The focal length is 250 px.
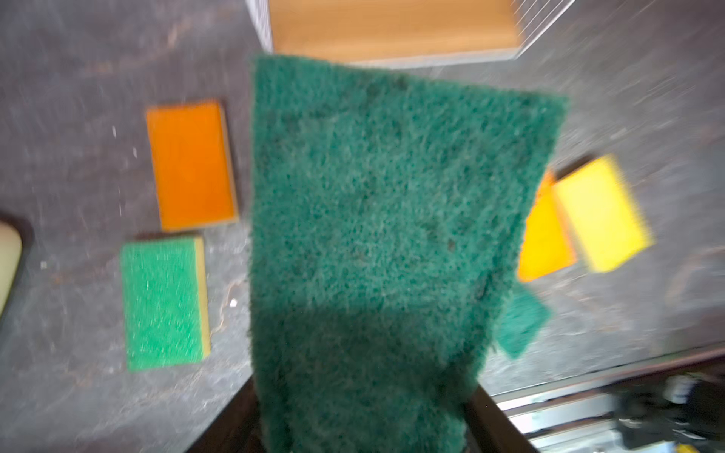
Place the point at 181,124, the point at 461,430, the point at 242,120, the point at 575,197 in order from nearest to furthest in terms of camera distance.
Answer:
1. the point at 461,430
2. the point at 181,124
3. the point at 242,120
4. the point at 575,197

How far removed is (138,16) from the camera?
0.925 feet

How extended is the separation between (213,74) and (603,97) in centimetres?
49.0

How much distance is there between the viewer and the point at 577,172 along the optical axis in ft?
1.029

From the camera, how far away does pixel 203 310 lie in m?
0.265

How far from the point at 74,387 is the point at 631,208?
0.678 metres

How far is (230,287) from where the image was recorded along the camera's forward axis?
11.02 inches

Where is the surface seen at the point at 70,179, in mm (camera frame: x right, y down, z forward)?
(-305, -45, 268)

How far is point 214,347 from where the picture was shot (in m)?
0.275

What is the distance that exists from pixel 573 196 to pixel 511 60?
17.7cm

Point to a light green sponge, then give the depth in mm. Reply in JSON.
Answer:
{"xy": [162, 304], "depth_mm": 254}

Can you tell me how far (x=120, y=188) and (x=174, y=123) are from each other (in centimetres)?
9.0

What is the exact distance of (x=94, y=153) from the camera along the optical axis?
0.892 ft

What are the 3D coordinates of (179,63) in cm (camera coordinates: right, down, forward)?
(-20.1, -16.8, 28.4)

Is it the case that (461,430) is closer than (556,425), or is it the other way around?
(461,430)

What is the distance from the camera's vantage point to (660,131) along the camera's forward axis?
0.345 metres

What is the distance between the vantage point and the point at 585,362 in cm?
31.9

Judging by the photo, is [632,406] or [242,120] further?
[632,406]

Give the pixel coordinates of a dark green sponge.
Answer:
(392, 215)
